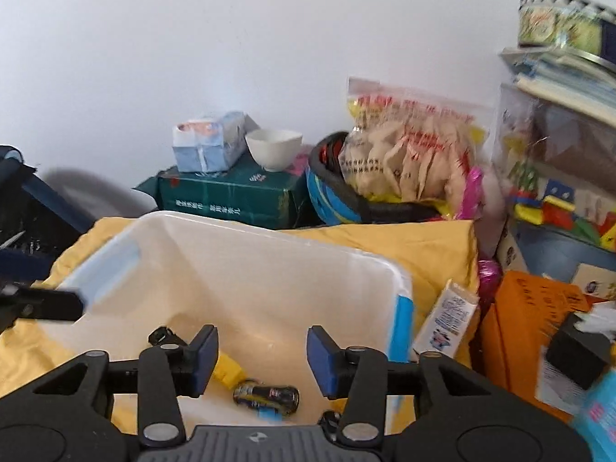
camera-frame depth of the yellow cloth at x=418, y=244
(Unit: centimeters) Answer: 40.2 cm
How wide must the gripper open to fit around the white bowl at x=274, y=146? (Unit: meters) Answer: 0.091 m
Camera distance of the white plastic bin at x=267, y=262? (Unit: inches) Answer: 12.8 in
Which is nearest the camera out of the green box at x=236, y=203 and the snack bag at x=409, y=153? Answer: the snack bag
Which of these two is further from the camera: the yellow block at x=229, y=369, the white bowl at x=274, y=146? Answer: the white bowl
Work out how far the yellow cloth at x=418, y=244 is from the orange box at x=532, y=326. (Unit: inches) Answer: 7.2 in
